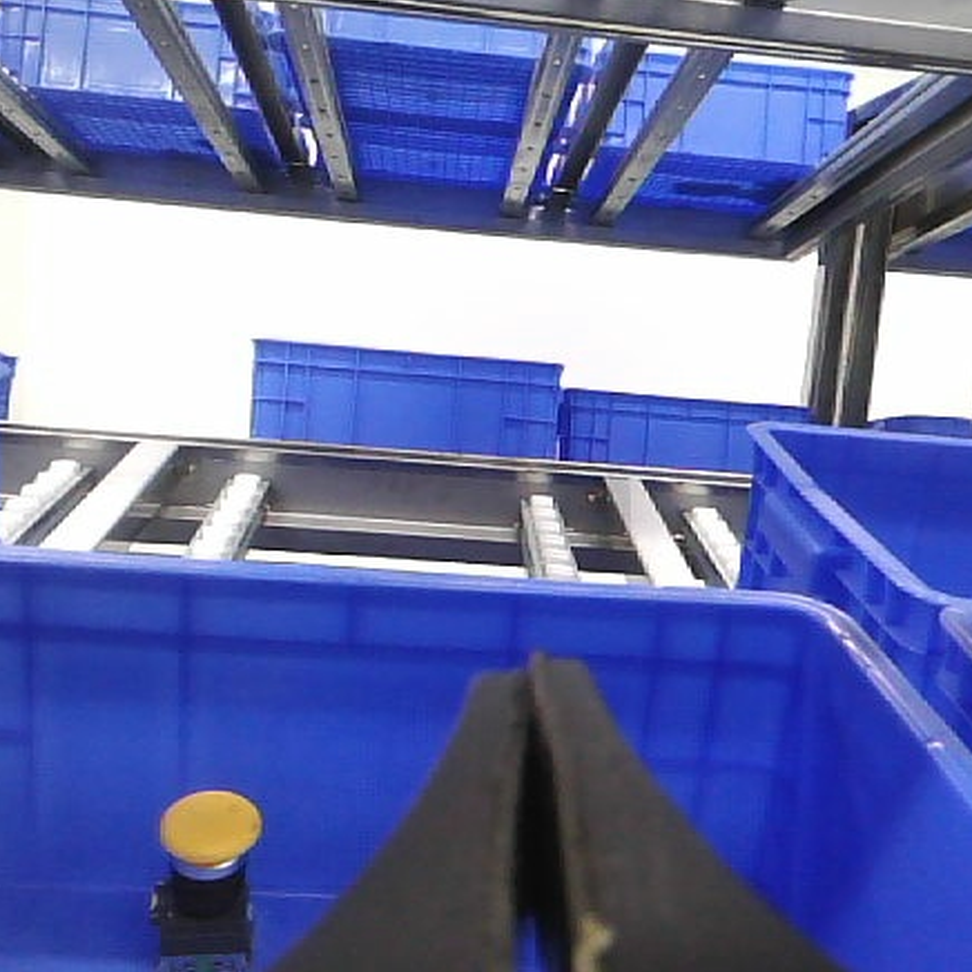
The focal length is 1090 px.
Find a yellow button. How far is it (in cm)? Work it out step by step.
Position in the image: (210, 830)
Edge pixels: (159, 830), (261, 830)
Apparent size = 261 - 159 = 102 px
Physical size ≈ 3.7 cm
Depth = focal length · physical size / apparent size = 1090 · 3.7 / 102 = 39.5 cm
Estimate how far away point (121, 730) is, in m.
0.457
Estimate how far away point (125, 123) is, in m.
1.317
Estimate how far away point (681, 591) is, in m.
0.463
